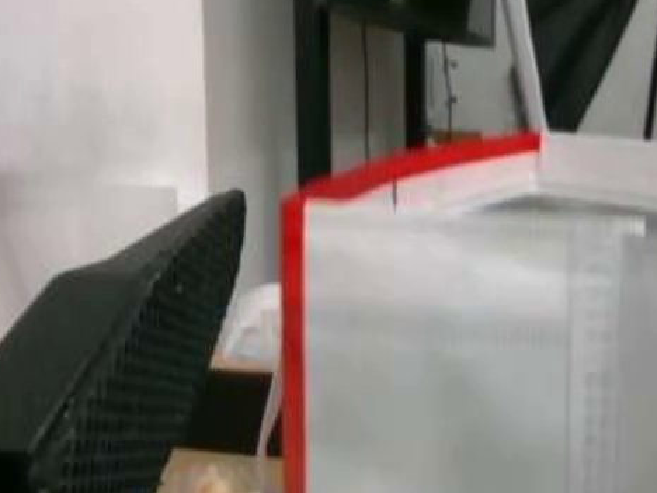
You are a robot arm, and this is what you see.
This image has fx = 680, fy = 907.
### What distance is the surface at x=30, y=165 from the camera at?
1.014m.

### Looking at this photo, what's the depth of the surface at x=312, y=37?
0.963m.

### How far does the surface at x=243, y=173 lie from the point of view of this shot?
0.990m.

